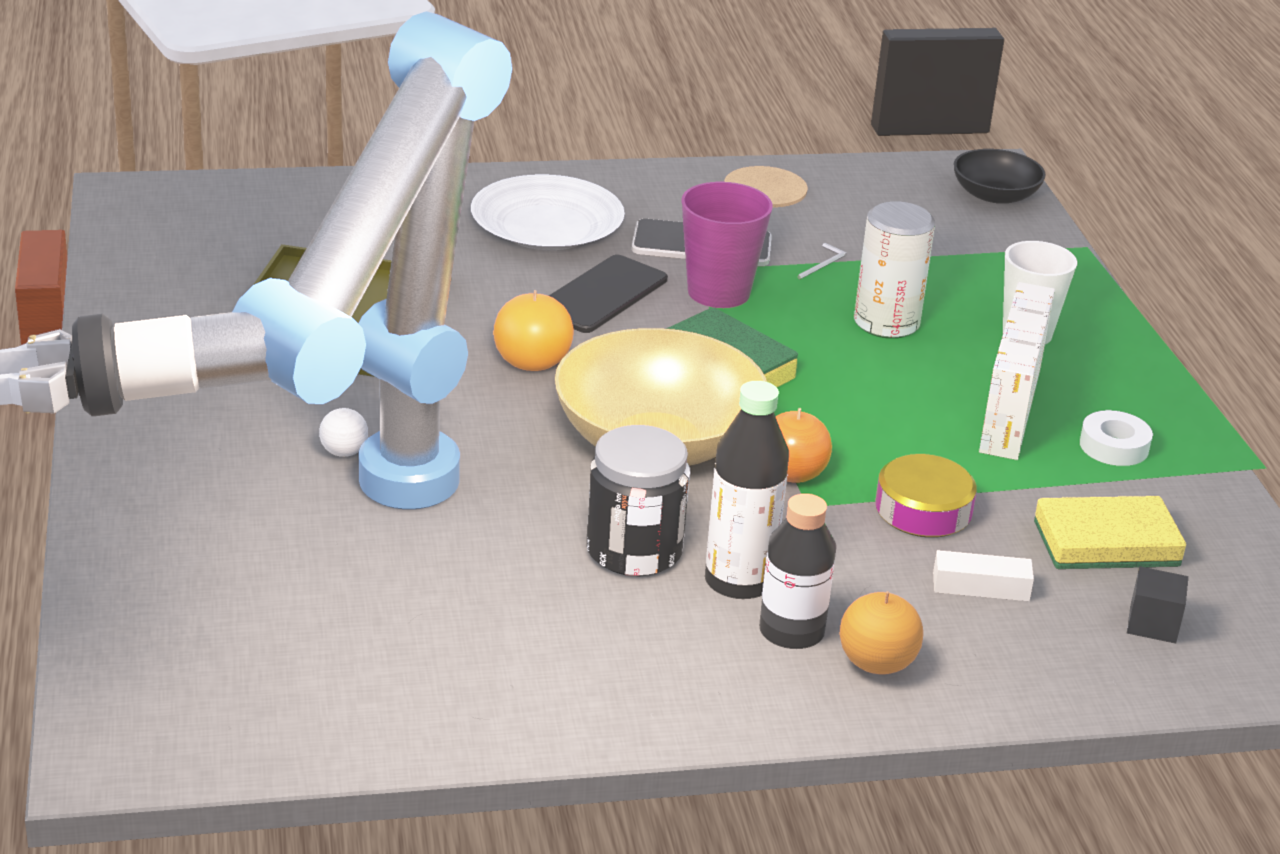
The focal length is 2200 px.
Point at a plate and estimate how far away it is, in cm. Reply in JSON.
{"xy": [547, 211], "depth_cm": 234.8}
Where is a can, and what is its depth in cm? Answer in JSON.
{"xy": [925, 495], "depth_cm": 188.7}
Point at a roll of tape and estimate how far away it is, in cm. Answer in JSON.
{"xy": [1115, 448], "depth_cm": 199.9}
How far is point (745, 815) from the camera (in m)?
2.64
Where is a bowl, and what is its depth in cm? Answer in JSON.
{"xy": [998, 175], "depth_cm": 247.9}
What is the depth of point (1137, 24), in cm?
479.8
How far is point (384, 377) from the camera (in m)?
1.83
